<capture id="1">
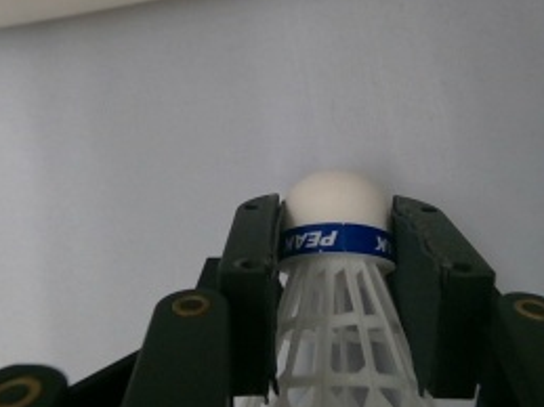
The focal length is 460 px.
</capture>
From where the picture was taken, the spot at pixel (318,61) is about 5.2 inches away.
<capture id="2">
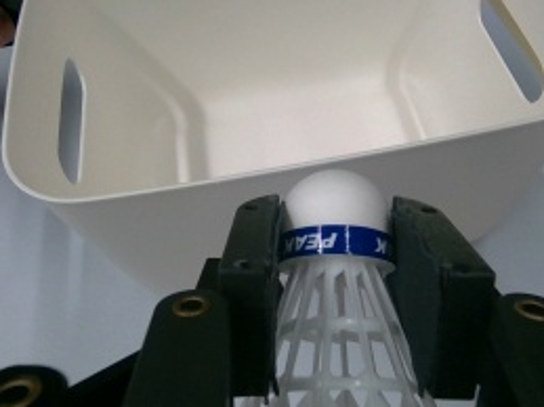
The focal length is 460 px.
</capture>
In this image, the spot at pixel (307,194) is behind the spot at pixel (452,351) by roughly 1.4 inches.
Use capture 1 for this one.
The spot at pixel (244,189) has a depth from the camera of 5.1 inches.
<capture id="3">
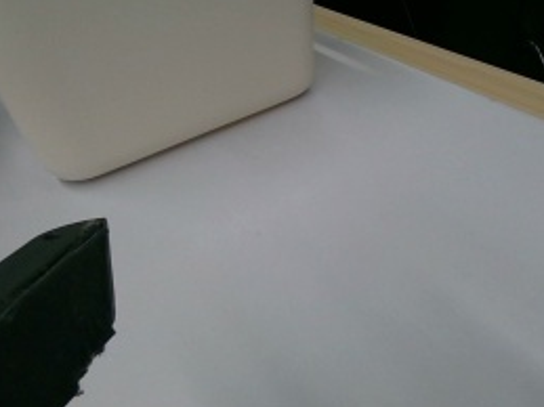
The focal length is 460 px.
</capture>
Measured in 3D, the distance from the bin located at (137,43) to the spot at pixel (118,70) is 0.9 inches.
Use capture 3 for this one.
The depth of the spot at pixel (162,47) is 12.4 inches.
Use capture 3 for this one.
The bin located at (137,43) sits 12.0 inches from the camera.
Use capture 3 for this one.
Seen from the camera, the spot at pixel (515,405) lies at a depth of 7.5 inches.
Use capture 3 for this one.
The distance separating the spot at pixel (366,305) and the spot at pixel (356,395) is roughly 2.0 inches.
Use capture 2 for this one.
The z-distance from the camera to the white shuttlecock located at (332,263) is 3.6 inches.
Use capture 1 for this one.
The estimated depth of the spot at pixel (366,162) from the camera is 5.0 inches.
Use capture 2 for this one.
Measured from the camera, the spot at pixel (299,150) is 14.2 inches away.
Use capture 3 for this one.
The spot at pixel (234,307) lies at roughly 9.9 inches from the camera.
